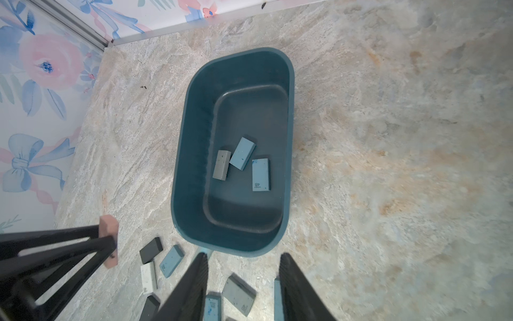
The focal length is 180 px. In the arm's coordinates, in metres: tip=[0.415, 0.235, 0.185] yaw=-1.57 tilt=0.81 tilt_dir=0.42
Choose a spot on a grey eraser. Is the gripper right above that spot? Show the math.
Grey eraser: at (223, 154)
Where the gripper would land: (294, 232)
Error right in the picture ≈ -0.101 m
Error up in the picture ≈ 0.107 m
Picture right, in the arm's axes = (cos(yaw), sin(yaw)) = (cos(-1.57), sin(-1.57)) = (0.001, -1.000)
Picture up, in the arm's axes = (-sin(yaw), cos(yaw)) = (1.000, 0.001)
Move = error right × picture right + error up × picture up = -0.101 × (0.001, -1.000) + 0.107 × (1.000, 0.001) = (0.107, 0.101) m
Goal = tip + move = (0.415, 0.235) + (0.107, 0.101) = (0.522, 0.336) m
Distance to move = √(0.107² + 0.101²) = 0.147 m
Lined up (within 0.02 m)? 0.147 ≥ 0.02, so no
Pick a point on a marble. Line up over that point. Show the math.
Marble: at (398, 239)
Where the gripper would land: (294, 232)
Error right in the picture ≈ 0.114 m
Error up in the picture ≈ -0.001 m
Picture right, in the arm's axes = (cos(yaw), sin(yaw)) = (cos(-1.57), sin(-1.57)) = (0.001, -1.000)
Picture up, in the arm's axes = (-sin(yaw), cos(yaw)) = (1.000, 0.001)
Move = error right × picture right + error up × picture up = 0.114 × (0.001, -1.000) + (-0.001) × (1.000, 0.001) = (-0.001, -0.114) m
Goal = tip + move = (0.415, 0.235) + (-0.001, -0.114) = (0.414, 0.121) m
Distance to move = √((-0.001)² + (-0.114)²) = 0.114 m
Already lined up (within 0.02 m)? 0.114 ≥ 0.02, so no
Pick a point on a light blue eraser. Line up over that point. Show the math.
Light blue eraser: at (260, 164)
Where the gripper would land: (294, 232)
Error right in the picture ≈ -0.040 m
Error up in the picture ≈ 0.088 m
Picture right, in the arm's axes = (cos(yaw), sin(yaw)) = (cos(-1.57), sin(-1.57)) = (0.001, -1.000)
Picture up, in the arm's axes = (-sin(yaw), cos(yaw)) = (1.000, 0.001)
Move = error right × picture right + error up × picture up = -0.040 × (0.001, -1.000) + 0.088 × (1.000, 0.001) = (0.088, 0.040) m
Goal = tip + move = (0.415, 0.235) + (0.088, 0.040) = (0.503, 0.275) m
Distance to move = √(0.088² + 0.040²) = 0.097 m
Already lined up (within 0.02 m)? 0.097 ≥ 0.02, so no
